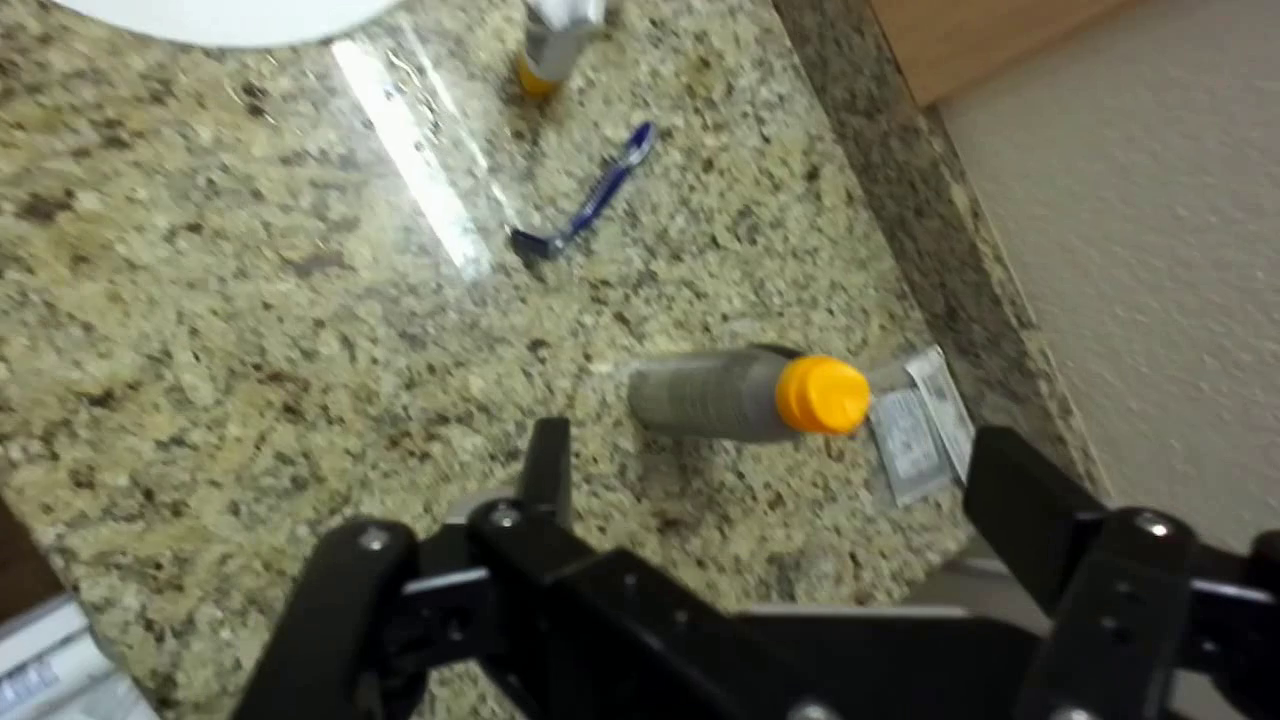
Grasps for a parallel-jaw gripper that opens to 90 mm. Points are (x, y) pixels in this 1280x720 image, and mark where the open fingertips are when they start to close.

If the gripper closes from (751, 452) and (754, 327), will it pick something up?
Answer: No

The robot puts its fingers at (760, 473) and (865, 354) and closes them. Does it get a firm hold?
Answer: Yes

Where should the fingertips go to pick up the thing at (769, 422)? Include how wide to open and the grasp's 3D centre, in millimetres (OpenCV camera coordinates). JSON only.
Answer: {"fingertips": [[787, 453], [793, 331]], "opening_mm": 57, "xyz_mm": [70, 13, 340]}

